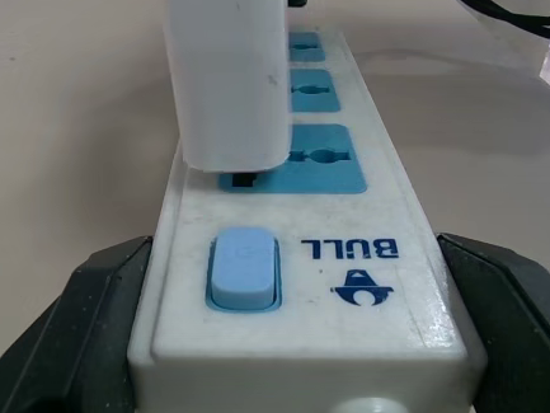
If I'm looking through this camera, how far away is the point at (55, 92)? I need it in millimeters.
226 mm
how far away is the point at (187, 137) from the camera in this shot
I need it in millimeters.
103 mm
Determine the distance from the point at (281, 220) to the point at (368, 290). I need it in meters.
0.024 m
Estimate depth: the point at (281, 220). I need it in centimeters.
10.3 cm
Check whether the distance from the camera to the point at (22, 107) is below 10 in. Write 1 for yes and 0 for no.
1
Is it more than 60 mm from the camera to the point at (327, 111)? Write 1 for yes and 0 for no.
1
